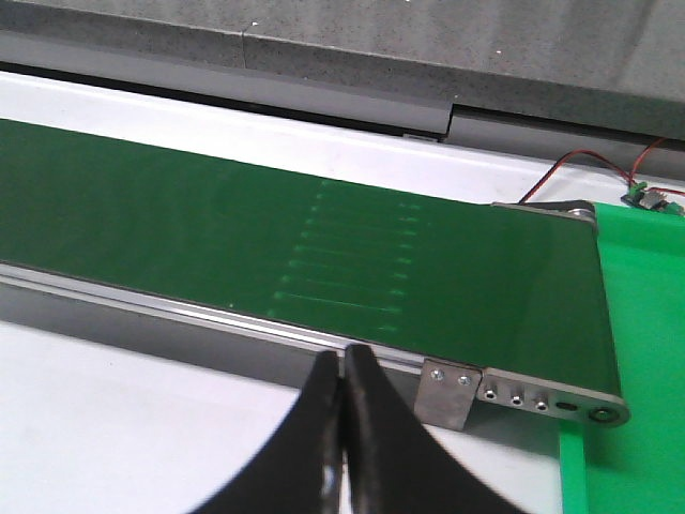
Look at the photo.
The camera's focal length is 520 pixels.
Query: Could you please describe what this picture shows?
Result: A long, dark green flat-topped device with metal edges, which looks like a small conveyor belt, rests on a white surface beside a bright green area, with red and black wires and a grey speckled ledge behind it.
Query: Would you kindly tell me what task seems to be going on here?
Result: Unclear; no object is being handled.
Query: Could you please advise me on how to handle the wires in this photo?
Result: Please move them gently and avoid pulling on their connections.
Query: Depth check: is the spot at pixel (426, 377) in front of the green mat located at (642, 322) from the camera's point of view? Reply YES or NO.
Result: YES
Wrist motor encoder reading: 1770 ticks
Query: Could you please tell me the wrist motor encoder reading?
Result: 1770 ticks
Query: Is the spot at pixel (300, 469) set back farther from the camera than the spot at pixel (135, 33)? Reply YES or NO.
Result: NO
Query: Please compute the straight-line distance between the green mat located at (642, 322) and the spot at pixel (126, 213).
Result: My estimate is 13 inches.
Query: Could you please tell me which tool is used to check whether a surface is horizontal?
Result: A spirit level
